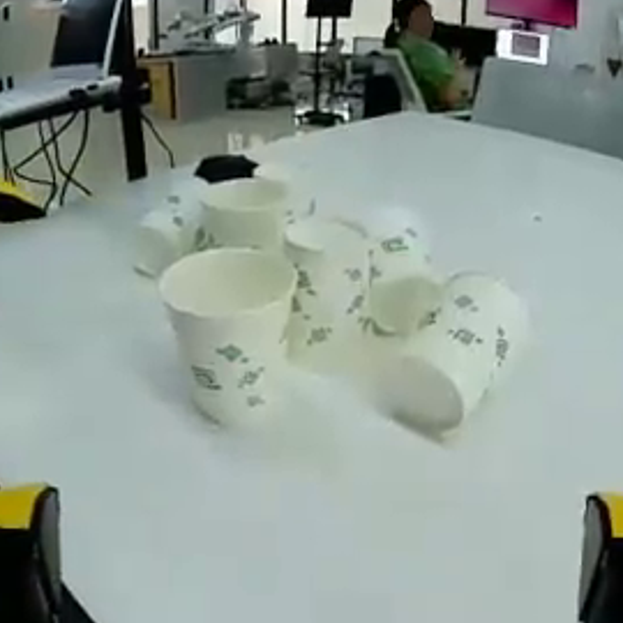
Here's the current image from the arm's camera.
[request] For the white paper cup near (248, 282), is its width over 10 cm? Yes or no?
[reply] No.
[request] Let me know the depth of the white paper cup near (248, 282). In centimetres, please.
[reply] Approx. 28.2 cm.
[request] Quick question, how long is the white paper cup near (248, 282)? In centimetres, please.
[reply] Approx. 10.2 cm.
